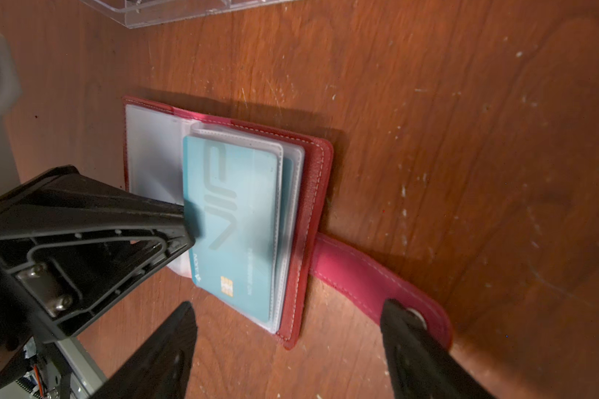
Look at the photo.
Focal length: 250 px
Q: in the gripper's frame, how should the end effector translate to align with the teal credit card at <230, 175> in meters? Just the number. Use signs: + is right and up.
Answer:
-0.024, +0.038
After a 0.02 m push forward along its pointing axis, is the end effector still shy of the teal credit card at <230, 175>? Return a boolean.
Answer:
true
